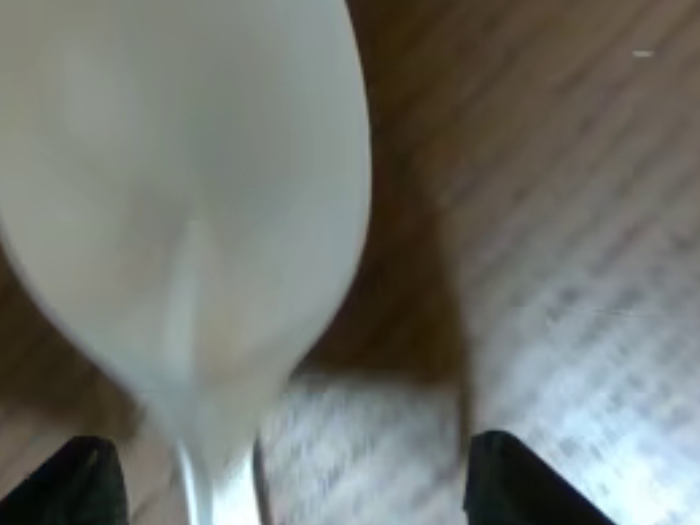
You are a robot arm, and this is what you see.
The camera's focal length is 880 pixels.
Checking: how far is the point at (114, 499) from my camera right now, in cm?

9.4 centimetres

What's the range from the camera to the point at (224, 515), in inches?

4.3 inches

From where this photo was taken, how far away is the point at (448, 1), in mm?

87 millimetres

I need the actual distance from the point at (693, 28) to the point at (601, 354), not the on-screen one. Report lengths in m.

0.037 metres

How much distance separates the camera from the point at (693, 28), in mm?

89 millimetres

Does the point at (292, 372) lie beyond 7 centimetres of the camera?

yes

